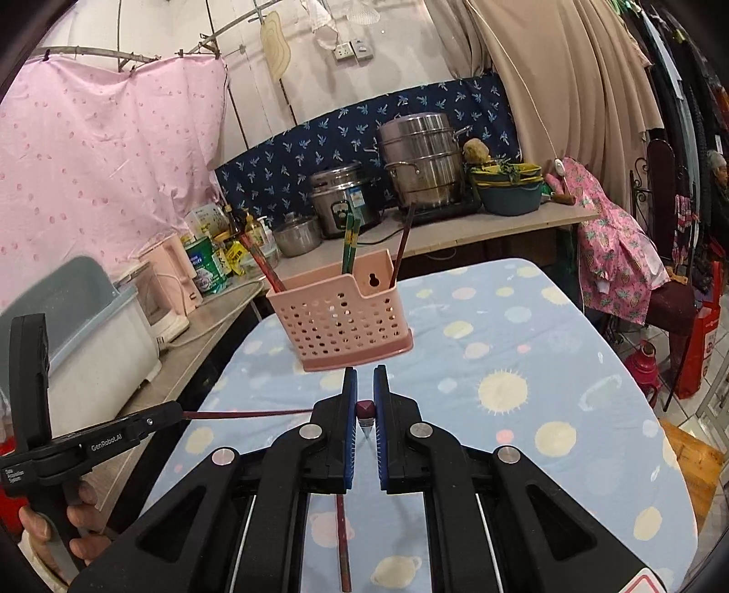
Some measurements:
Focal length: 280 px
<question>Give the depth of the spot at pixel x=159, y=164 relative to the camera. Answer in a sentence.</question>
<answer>The distance from the camera to the spot at pixel x=159, y=164 is 82.3 cm.</answer>
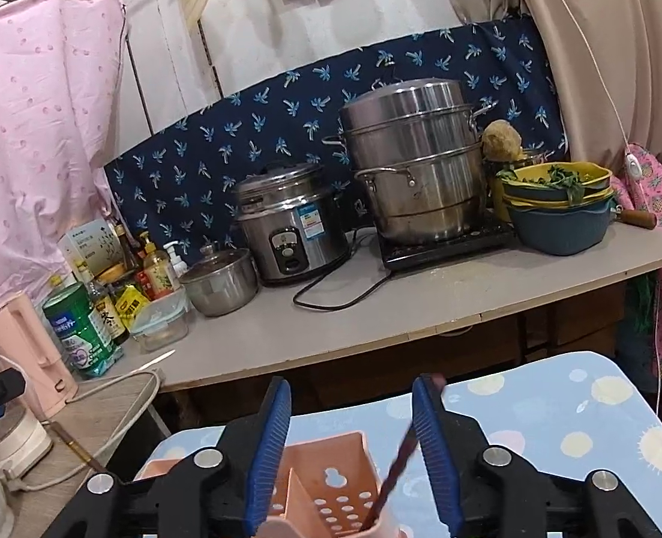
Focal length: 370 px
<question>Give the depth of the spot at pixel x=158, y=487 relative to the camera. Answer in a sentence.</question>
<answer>The distance from the camera to the spot at pixel x=158, y=487 is 6.4 cm.</answer>
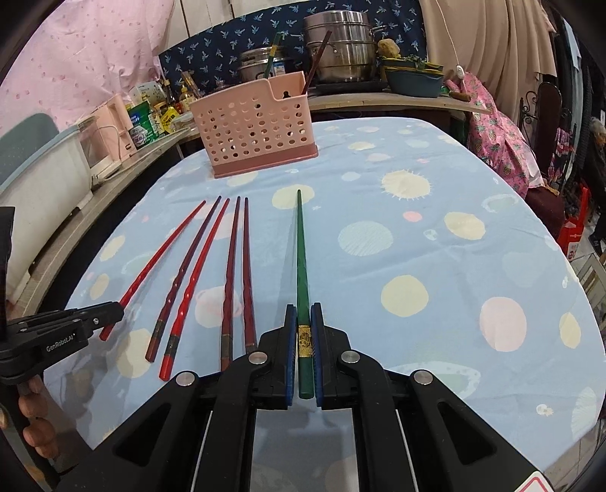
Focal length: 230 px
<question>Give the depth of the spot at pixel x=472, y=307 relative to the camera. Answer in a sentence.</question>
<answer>The distance from the camera to the spot at pixel x=472, y=307 is 13.4 cm.</answer>
